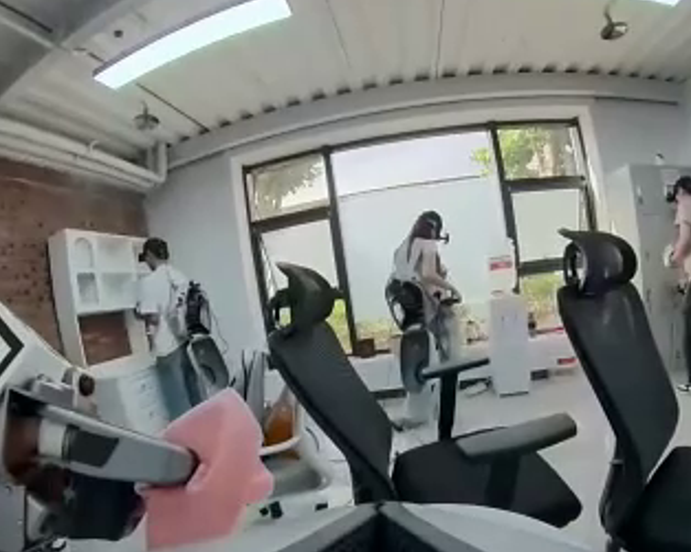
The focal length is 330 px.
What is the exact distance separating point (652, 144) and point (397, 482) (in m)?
4.066

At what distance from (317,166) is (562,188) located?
2610mm

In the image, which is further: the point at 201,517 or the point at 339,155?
the point at 339,155

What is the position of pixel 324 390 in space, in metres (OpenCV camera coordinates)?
(-0.049, 0.248, 0.694)

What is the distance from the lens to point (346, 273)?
3.477 m

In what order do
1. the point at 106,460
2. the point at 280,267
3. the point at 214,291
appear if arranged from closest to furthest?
1. the point at 106,460
2. the point at 280,267
3. the point at 214,291

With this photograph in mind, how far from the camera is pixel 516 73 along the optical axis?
2855 mm

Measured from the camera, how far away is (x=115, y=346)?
108.53 inches

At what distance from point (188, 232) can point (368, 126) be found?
217.6cm

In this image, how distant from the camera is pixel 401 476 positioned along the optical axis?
0.914 m

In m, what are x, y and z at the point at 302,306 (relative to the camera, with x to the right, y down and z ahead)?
(-0.099, 0.069, 0.755)

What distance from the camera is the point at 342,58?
2.630 m

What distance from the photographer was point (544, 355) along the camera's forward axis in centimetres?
260.1

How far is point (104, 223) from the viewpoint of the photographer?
2.995m

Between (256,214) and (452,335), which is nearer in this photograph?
(452,335)

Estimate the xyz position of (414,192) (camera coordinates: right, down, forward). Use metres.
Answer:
(0.700, -0.878, 3.404)

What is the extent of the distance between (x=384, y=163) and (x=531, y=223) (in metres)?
1.657

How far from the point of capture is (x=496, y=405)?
234.2 centimetres

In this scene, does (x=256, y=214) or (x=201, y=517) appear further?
(x=256, y=214)

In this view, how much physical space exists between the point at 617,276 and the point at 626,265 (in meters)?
0.072

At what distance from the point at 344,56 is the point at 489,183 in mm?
1833

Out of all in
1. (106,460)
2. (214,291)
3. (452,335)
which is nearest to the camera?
(106,460)

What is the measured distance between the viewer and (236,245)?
3.449m
